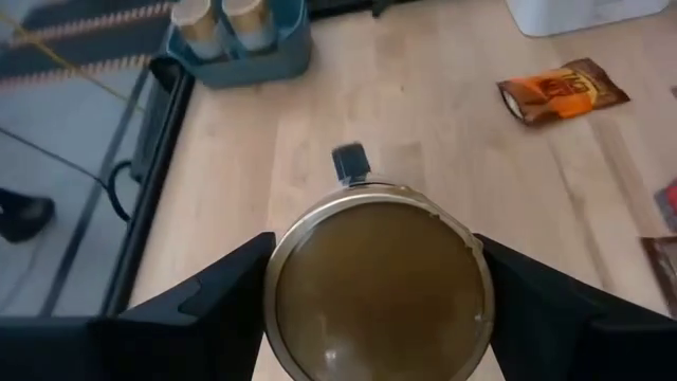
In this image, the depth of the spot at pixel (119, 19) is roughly 94.4 inches.
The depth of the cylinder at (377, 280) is 3.1 inches.
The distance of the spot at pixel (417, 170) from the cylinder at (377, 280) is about 13.0 inches.
